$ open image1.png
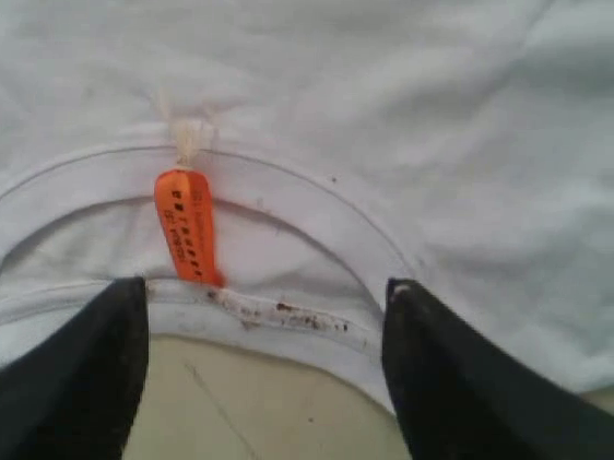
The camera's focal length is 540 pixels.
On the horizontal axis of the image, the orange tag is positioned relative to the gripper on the left.
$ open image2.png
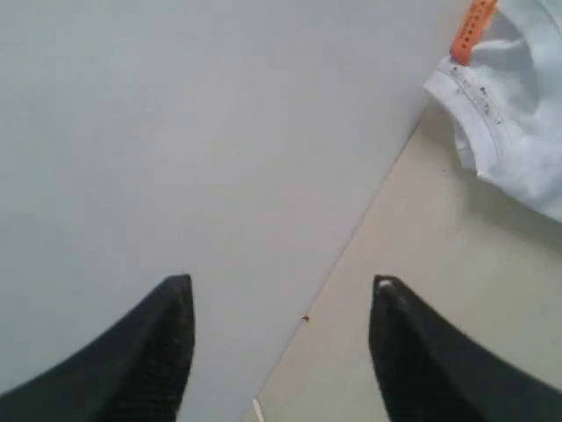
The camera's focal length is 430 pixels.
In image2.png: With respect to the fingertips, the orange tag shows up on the right side of the frame.
